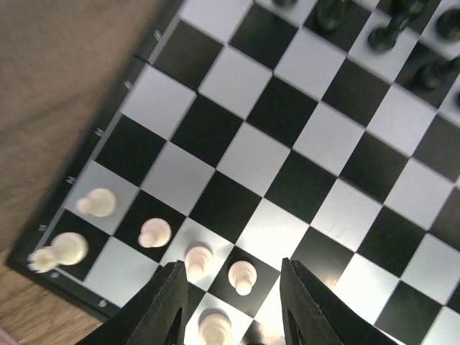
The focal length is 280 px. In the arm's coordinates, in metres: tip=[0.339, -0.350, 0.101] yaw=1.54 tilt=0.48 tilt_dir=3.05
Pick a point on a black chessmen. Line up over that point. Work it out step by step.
Black chessmen: at (448, 23)
Going straight down, the gripper lands at: (230, 240)
Error right in the picture: about 0.122 m
Error up in the picture: about 0.122 m
Picture right, in the arm's axes = (cos(yaw), sin(yaw)) = (cos(1.54), sin(1.54)) = (0.031, 1.000)
Picture up, in the arm's axes = (-sin(yaw), cos(yaw)) = (-1.000, 0.031)
Move = error right * picture right + error up * picture up = 0.122 * (0.031, 1.000) + 0.122 * (-1.000, 0.031) = (-0.118, 0.126) m
New position = tip + move = (0.339, -0.350) + (-0.118, 0.126) = (0.221, -0.224) m
Length of the move = sqrt((-0.118)^2 + 0.126^2) = 0.173 m
Lined up to begin with (within 0.02 m)? 0.173 >= 0.02, so no
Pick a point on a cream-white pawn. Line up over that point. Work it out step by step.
Cream-white pawn: at (67, 249)
Going straight down, the gripper lands at: (230, 240)
Error right in the picture: about -0.087 m
Error up in the picture: about -0.003 m
Picture right, in the arm's axes = (cos(yaw), sin(yaw)) = (cos(1.54), sin(1.54)) = (0.031, 1.000)
Picture up, in the arm's axes = (-sin(yaw), cos(yaw)) = (-1.000, 0.031)
Move = error right * picture right + error up * picture up = -0.087 * (0.031, 1.000) + (-0.003) * (-1.000, 0.031) = (0.000, -0.087) m
New position = tip + move = (0.339, -0.350) + (0.000, -0.087) = (0.339, -0.437) m
Length of the move = sqrt(0.000^2 + (-0.087)^2) = 0.087 m
Lined up to begin with (within 0.02 m)? 0.087 >= 0.02, so no
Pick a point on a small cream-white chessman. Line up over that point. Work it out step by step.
Small cream-white chessman: at (99, 203)
Going straight down, the gripper lands at: (230, 240)
Error right in the picture: about -0.071 m
Error up in the picture: about 0.023 m
Picture right, in the arm's axes = (cos(yaw), sin(yaw)) = (cos(1.54), sin(1.54)) = (0.031, 1.000)
Picture up, in the arm's axes = (-sin(yaw), cos(yaw)) = (-1.000, 0.031)
Move = error right * picture right + error up * picture up = -0.071 * (0.031, 1.000) + 0.023 * (-1.000, 0.031) = (-0.025, -0.070) m
New position = tip + move = (0.339, -0.350) + (-0.025, -0.070) = (0.314, -0.420) m
Length of the move = sqrt((-0.025)^2 + (-0.070)^2) = 0.074 m
Lined up to begin with (within 0.02 m)? 0.074 >= 0.02, so no
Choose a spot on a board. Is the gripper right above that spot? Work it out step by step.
Board: at (253, 129)
Going straight down, the gripper lands at: (230, 240)
Error right in the picture: about 0.013 m
Error up in the picture: about 0.063 m
Picture right, in the arm's axes = (cos(yaw), sin(yaw)) = (cos(1.54), sin(1.54)) = (0.031, 1.000)
Picture up, in the arm's axes = (-sin(yaw), cos(yaw)) = (-1.000, 0.031)
Move = error right * picture right + error up * picture up = 0.013 * (0.031, 1.000) + 0.063 * (-1.000, 0.031) = (-0.063, 0.015) m
New position = tip + move = (0.339, -0.350) + (-0.063, 0.015) = (0.276, -0.335) m
Length of the move = sqrt((-0.063)^2 + 0.015^2) = 0.065 m
Lined up (within 0.02 m)? 0.065 >= 0.02, so no
